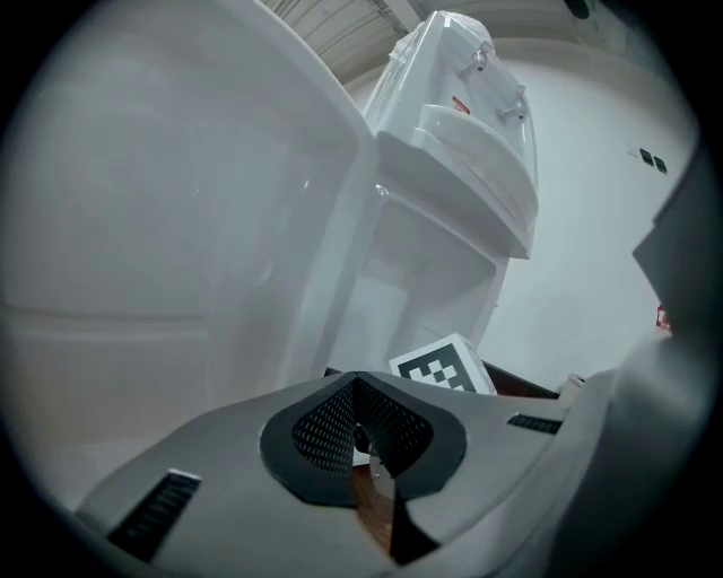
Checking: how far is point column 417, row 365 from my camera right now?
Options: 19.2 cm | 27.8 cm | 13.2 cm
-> 13.2 cm
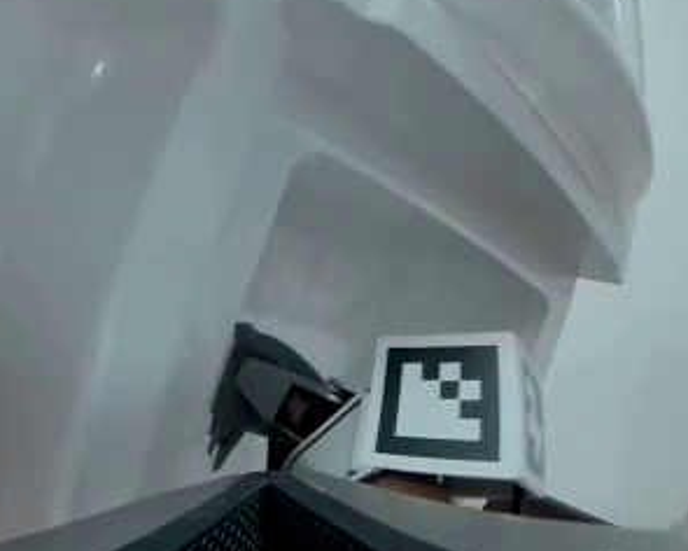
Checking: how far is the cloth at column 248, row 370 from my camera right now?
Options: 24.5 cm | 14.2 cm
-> 24.5 cm
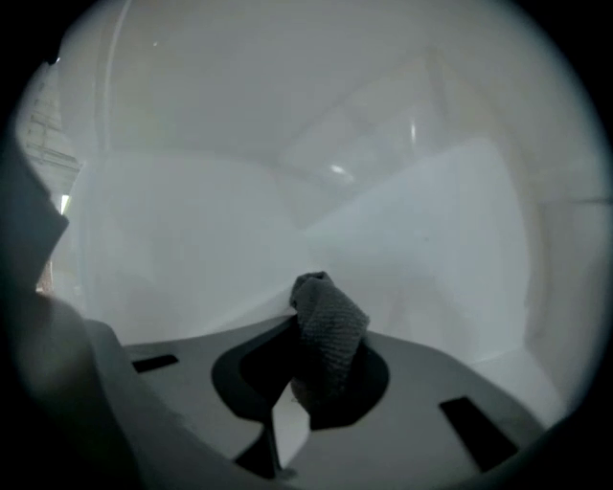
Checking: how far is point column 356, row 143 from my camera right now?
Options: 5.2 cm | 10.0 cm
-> 10.0 cm
